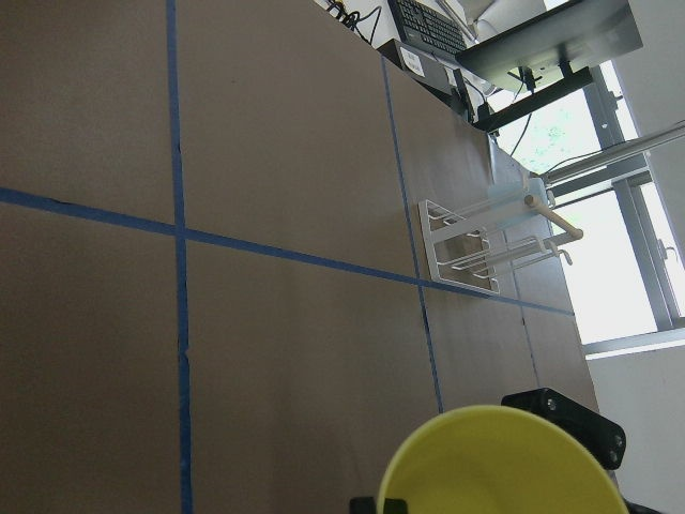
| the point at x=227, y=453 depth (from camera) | 402 mm |
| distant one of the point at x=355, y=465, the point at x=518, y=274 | the point at x=518, y=274 |
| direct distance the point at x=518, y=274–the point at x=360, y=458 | 678 mm |
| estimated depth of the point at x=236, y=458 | 406 mm |
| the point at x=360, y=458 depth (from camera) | 522 mm |
